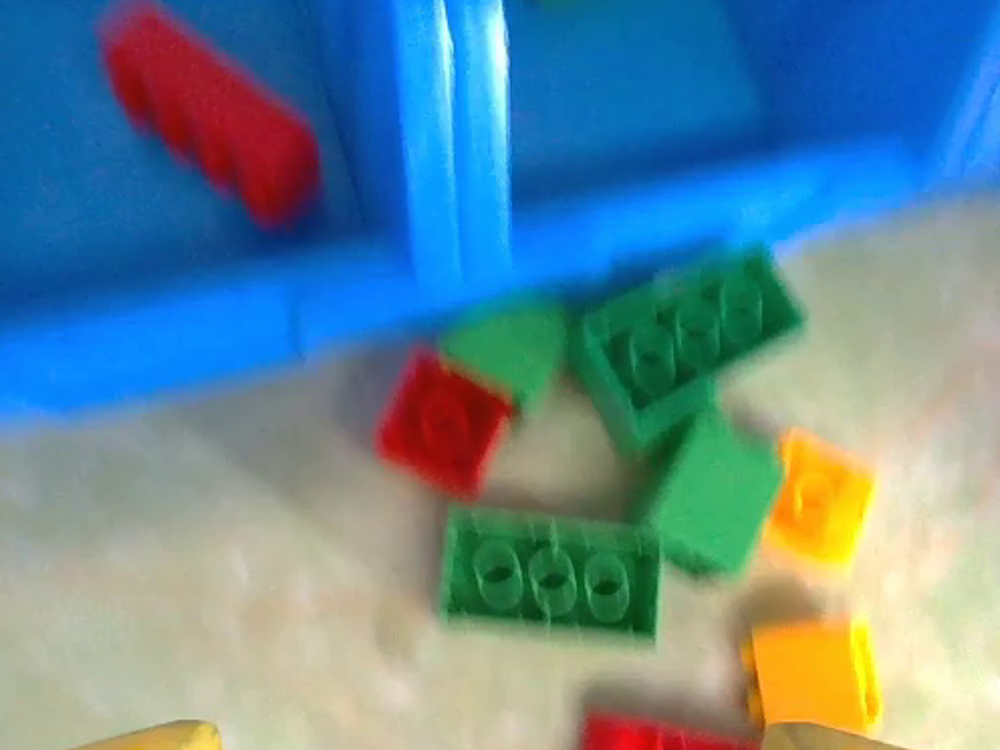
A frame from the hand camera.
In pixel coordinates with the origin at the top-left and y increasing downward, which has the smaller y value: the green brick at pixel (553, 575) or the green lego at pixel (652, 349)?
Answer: the green lego
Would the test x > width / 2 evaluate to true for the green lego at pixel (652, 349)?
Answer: yes
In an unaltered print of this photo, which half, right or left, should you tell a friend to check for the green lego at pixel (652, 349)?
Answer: right
